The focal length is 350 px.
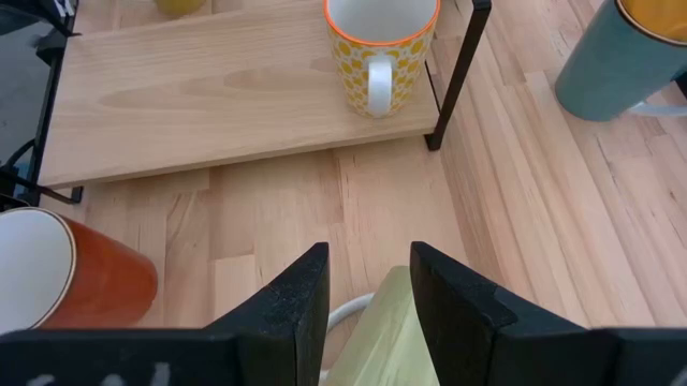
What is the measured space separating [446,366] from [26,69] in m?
0.60

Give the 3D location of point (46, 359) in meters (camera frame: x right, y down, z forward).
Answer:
(-0.030, 0.017, 0.035)

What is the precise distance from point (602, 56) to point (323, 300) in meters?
0.36

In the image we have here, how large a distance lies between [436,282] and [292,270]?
34mm

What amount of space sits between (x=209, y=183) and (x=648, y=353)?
38.2 cm

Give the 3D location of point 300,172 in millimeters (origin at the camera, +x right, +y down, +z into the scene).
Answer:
(-43, -25, 373)

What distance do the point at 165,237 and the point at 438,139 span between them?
0.972 feet

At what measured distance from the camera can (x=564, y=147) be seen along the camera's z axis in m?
0.37

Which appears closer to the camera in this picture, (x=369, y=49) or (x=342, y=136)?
(x=369, y=49)

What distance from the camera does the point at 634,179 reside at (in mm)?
348

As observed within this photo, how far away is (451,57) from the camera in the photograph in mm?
418

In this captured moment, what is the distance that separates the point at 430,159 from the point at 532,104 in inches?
5.34

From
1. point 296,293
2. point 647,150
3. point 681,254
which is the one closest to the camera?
point 296,293

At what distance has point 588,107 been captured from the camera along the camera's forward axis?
1.182ft

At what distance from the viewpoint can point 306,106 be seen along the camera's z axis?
352 millimetres

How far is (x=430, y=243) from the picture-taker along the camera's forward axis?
0.34 meters

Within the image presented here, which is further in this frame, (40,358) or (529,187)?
(529,187)

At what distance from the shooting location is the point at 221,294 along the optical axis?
332 millimetres

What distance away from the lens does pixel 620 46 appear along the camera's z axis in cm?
29.1

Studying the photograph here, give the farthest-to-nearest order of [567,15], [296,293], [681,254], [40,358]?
[567,15]
[681,254]
[296,293]
[40,358]

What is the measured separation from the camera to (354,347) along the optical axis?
25.6 centimetres

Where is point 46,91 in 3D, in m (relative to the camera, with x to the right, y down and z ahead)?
(-0.363, -0.129, 0.427)

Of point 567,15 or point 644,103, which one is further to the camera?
point 567,15
